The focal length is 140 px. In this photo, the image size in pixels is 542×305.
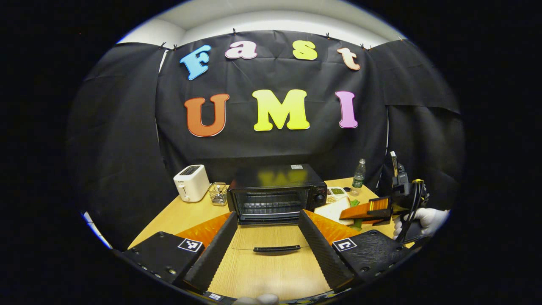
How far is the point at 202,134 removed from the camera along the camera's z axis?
752 millimetres

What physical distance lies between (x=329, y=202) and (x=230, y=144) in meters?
0.63

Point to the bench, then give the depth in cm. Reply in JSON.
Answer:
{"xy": [178, 216], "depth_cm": 44.7}

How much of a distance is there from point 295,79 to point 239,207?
836 millimetres

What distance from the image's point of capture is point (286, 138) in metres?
0.78

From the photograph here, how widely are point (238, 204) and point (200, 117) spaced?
24.87 inches

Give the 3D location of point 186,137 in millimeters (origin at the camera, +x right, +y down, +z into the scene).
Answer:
(-529, -139, 744)

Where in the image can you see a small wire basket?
[218, 194]

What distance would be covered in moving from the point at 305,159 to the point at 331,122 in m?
0.32

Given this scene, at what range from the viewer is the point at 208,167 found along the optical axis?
793mm

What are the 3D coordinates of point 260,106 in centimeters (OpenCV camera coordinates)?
(-5.1, -32.8, 73.1)

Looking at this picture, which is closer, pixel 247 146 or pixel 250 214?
pixel 250 214

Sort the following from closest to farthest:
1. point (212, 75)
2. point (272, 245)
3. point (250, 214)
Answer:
1. point (272, 245)
2. point (250, 214)
3. point (212, 75)

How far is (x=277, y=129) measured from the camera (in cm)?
76.3

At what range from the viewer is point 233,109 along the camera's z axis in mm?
729

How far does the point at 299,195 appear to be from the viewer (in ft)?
1.72

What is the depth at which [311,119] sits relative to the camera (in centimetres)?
75.9

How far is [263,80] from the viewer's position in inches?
27.50

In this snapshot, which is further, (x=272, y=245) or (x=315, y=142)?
(x=315, y=142)
